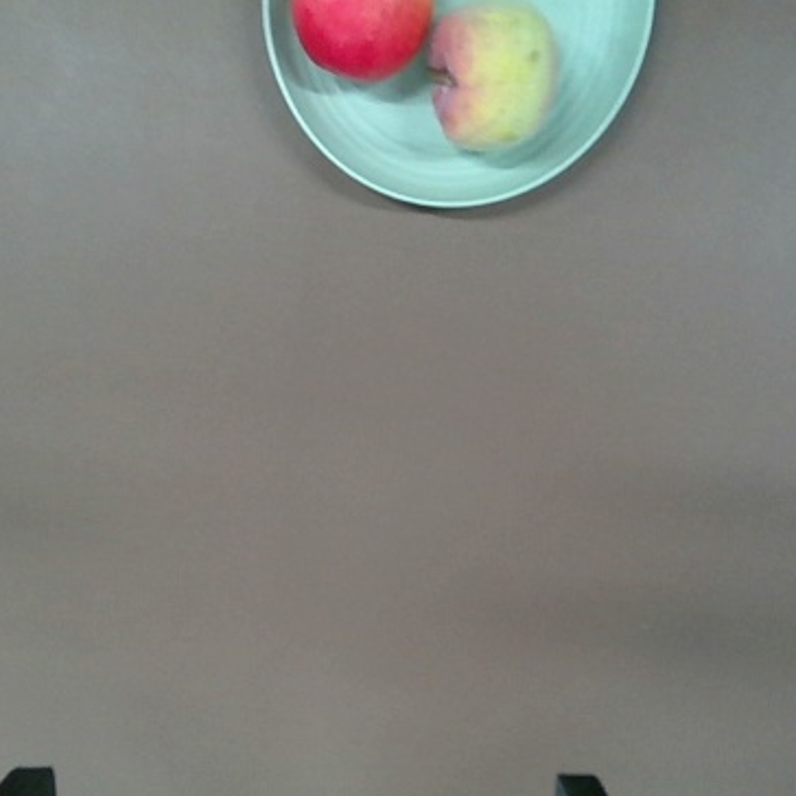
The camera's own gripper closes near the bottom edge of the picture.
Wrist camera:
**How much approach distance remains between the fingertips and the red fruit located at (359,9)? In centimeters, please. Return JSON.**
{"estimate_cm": 33}

